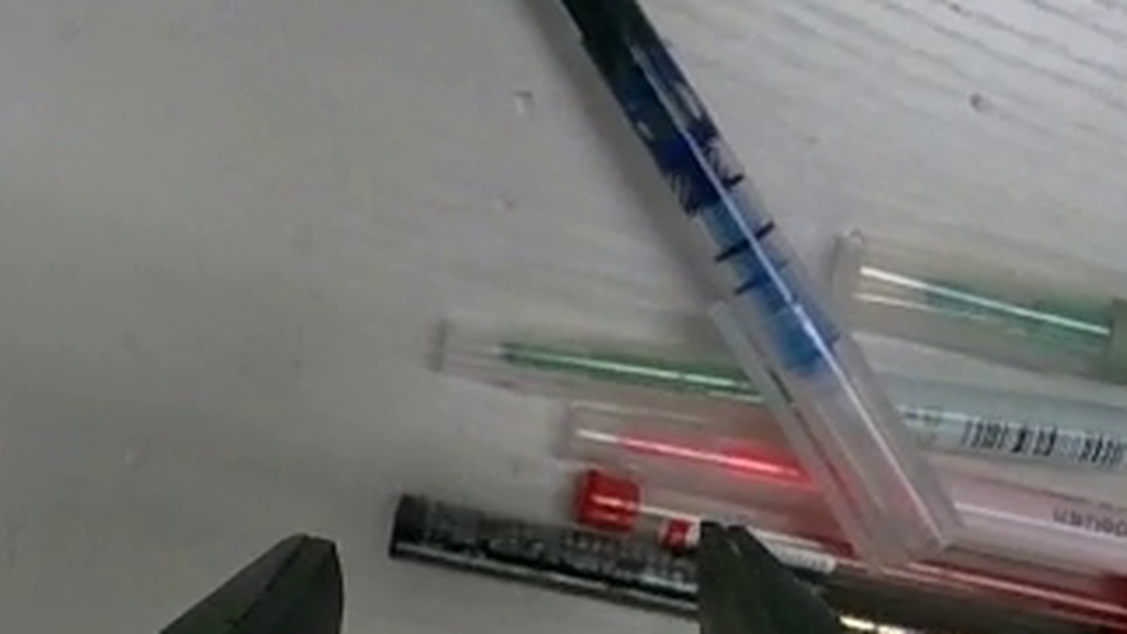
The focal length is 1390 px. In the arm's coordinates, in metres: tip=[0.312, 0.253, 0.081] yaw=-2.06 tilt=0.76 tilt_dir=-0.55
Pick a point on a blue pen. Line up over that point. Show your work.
Blue pen: at (806, 362)
Spot straight below the gripper: (511, 469)
Error right in the image ≈ 0.041 m
Error up in the image ≈ 0.016 m
Image right, in the arm's axes = (cos(yaw), sin(yaw)) = (cos(-2.06), sin(-2.06)) = (-0.470, -0.883)
Image up, in the arm's axes = (-sin(yaw), cos(yaw)) = (0.883, -0.470)
Move = error right × image right + error up × image up = 0.041 × (-0.470, -0.883) + 0.016 × (0.883, -0.470) = (-0.005, -0.044) m
Target = tip + move = (0.312, 0.253) + (-0.005, -0.044) = (0.307, 0.209) m
Length of the move = √((-0.005)² + (-0.044)²) = 0.044 m
Lined up already (within 0.02 m)? 0.044 ≥ 0.02, so no
